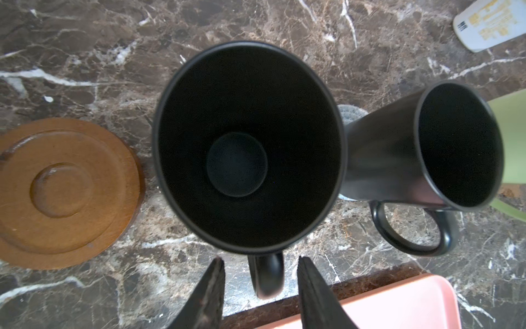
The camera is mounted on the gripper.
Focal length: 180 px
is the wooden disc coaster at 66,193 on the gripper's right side no
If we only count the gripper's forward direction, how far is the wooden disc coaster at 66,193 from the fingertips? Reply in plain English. The approach depth from the fingertips to the wooden disc coaster at 66,193 is about 5.8 cm.
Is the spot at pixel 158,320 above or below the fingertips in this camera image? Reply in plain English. In the camera image, the spot at pixel 158,320 is below the fingertips.
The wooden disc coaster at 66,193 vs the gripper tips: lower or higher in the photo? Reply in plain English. The wooden disc coaster at 66,193 is higher in the photo.
